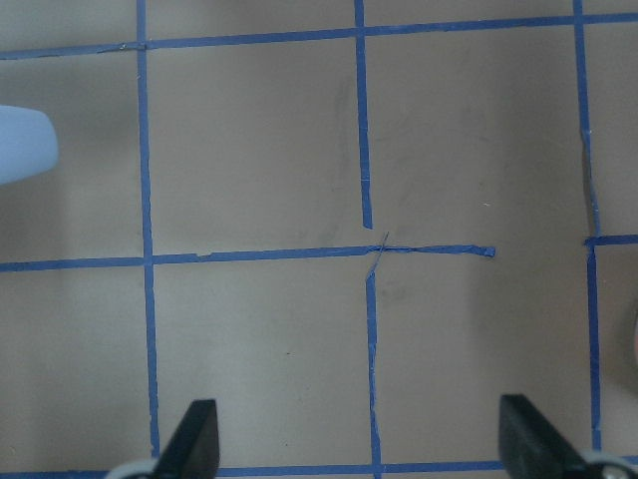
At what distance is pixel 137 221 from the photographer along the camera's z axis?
0.51 m

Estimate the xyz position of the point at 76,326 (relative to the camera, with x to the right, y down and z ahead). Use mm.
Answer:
(-273, 96, 518)

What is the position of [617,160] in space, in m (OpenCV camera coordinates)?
(0.319, -0.087, 0.495)

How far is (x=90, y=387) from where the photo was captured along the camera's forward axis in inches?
20.43

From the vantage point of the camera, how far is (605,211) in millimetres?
496

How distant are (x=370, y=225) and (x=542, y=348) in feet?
0.75

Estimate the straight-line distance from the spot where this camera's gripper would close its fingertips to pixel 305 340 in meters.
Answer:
0.35

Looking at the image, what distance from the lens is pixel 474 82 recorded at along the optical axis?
19.65 inches

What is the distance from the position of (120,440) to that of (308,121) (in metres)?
0.41

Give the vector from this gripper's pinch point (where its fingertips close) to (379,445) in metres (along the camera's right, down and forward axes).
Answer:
(0.053, 0.167, 0.349)

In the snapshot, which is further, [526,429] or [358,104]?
[358,104]

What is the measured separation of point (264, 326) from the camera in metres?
0.51

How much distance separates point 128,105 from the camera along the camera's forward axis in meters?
0.51

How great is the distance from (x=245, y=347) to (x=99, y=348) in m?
0.17

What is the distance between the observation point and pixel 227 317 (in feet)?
1.68

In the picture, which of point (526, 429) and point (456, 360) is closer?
point (526, 429)

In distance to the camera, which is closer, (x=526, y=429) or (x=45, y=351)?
(x=526, y=429)

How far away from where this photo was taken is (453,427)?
0.51 m

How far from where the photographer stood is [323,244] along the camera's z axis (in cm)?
50.7

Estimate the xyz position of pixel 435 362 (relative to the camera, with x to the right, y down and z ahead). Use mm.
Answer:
(125, 133, 505)

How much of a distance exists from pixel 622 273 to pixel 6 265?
0.68 m

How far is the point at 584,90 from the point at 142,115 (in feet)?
1.58

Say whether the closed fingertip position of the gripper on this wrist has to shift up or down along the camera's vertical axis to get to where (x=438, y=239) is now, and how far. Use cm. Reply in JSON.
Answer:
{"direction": "up", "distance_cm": 6.0}

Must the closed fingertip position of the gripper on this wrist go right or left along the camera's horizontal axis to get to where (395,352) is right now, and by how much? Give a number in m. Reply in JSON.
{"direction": "right", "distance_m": 0.070}

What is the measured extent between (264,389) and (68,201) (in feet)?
0.99
